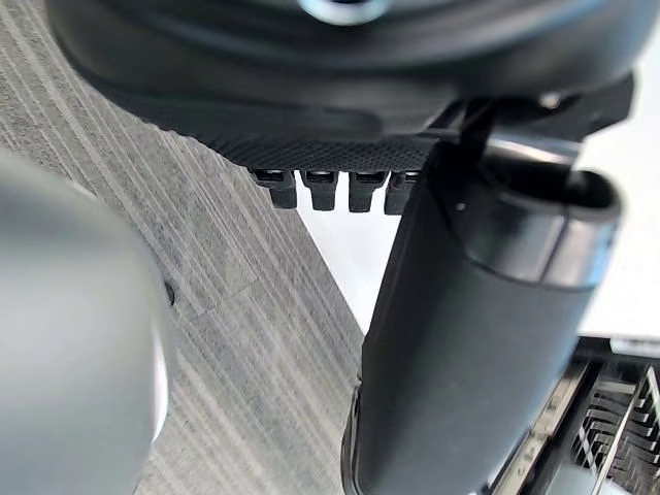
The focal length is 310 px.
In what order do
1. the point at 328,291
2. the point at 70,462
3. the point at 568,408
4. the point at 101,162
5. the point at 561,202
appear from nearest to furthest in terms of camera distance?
the point at 561,202 → the point at 70,462 → the point at 568,408 → the point at 101,162 → the point at 328,291

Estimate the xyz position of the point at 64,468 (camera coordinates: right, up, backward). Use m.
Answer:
(-0.141, -0.105, -0.150)

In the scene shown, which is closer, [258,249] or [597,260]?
[597,260]

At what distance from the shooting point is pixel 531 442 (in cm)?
30.7

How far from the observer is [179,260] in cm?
54.0

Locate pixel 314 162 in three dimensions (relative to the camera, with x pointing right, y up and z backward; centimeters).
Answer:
(-0.8, 2.7, -8.4)

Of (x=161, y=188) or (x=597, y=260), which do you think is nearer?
(x=597, y=260)

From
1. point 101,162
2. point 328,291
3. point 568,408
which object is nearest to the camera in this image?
point 568,408

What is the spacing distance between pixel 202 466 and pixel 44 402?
49.7 centimetres

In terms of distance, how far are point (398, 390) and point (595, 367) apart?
0.409 meters

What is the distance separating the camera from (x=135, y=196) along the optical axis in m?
0.512

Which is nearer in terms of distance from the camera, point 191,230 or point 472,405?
point 472,405

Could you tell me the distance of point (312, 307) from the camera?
66.6 cm

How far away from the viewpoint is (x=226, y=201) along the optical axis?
0.586m

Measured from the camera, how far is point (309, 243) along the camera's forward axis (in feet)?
2.202

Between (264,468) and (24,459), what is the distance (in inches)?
21.82

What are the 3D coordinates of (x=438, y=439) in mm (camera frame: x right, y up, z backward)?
(16, -31, -53)

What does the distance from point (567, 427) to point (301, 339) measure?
46.3 cm

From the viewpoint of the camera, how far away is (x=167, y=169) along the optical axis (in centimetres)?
53.8

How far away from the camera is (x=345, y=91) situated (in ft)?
0.145

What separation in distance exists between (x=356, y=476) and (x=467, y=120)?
0.240 feet

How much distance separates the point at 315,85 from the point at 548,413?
40.2 centimetres

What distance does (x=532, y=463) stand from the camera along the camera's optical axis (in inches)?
11.68
